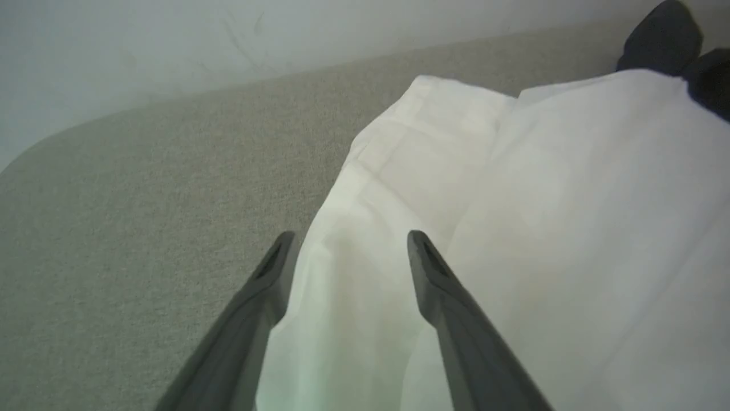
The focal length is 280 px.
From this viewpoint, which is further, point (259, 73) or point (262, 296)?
point (259, 73)

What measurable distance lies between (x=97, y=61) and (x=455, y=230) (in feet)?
1.558

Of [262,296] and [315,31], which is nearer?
[262,296]

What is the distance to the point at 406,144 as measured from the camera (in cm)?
20.6

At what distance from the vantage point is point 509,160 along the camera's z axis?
0.565 ft

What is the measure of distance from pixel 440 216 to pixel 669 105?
6.19 inches

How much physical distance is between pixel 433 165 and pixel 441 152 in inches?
0.53

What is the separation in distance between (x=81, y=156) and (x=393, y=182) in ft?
0.990

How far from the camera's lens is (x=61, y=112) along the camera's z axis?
0.393m

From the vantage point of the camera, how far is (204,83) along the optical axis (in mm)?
404

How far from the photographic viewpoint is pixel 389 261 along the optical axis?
161mm

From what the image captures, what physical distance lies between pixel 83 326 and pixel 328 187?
18.3cm

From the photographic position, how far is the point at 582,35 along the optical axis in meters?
0.284

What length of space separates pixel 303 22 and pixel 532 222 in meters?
0.352

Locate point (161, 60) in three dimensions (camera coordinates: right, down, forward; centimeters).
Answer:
(-26.3, -18.1, 36.2)

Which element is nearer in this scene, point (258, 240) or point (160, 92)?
point (258, 240)

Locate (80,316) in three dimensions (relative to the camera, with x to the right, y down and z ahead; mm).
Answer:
(-185, 78, 177)

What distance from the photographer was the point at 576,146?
0.536 ft

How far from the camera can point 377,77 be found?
274 mm

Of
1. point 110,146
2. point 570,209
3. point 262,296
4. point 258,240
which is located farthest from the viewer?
point 110,146

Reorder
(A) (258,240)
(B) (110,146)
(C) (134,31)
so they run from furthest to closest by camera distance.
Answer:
1. (C) (134,31)
2. (B) (110,146)
3. (A) (258,240)

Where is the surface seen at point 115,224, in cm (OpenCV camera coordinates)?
(-19.0, 2.0, 21.2)

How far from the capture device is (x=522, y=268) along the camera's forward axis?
0.141 m
